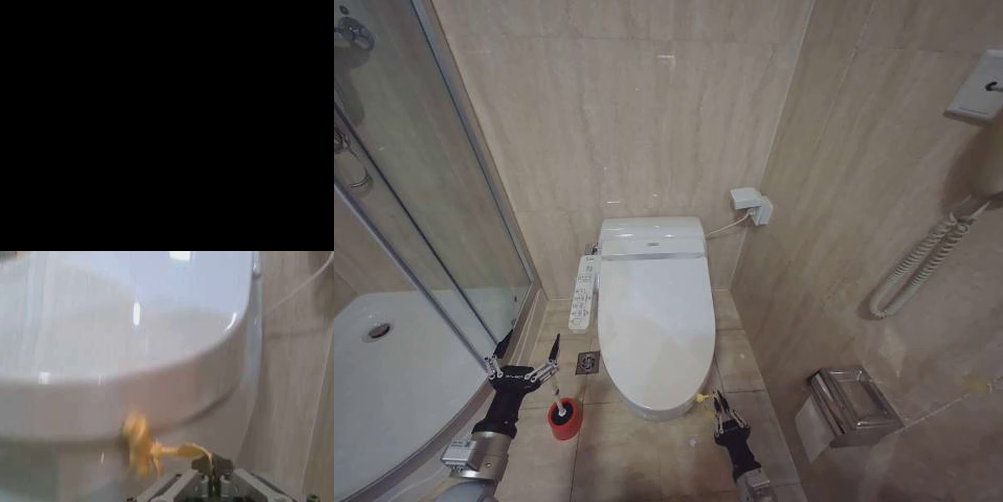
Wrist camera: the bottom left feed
> What distance is the spot at pixel (307, 418) from the camera at?
a. 22 in
b. 47 in
c. 16 in
d. 32 in
d. 32 in
> Depth check: is the spot at pixel (231, 324) in front of the spot at pixel (289, 400) from the camera's point of view?
a. Yes
b. No
a. Yes
> In this picture, how far from the camera is the spot at pixel (47, 464)?
a. 8 in
b. 4 in
a. 8 in
